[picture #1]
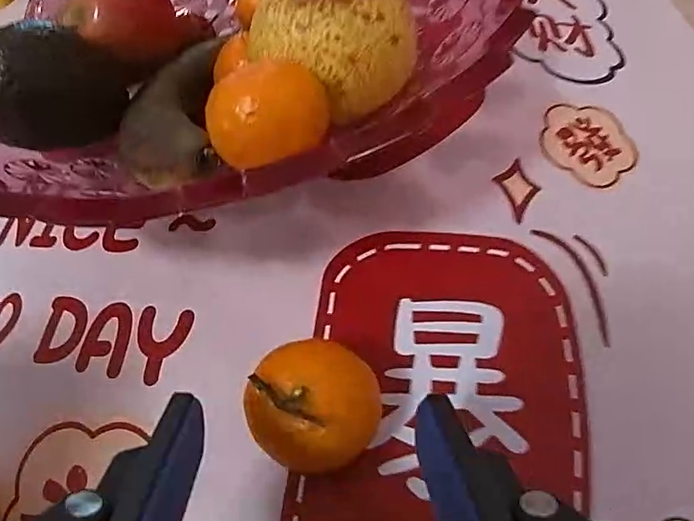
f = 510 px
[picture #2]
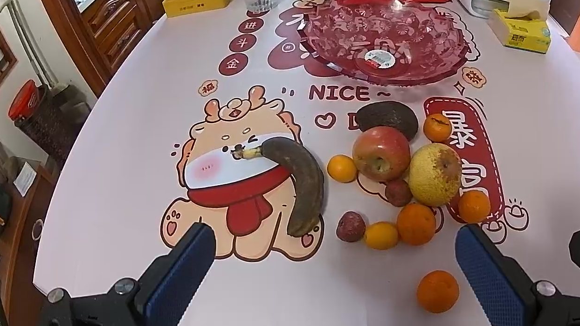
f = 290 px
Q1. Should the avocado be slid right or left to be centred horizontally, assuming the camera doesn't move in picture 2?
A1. left

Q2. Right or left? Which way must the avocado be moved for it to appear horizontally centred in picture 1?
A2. right

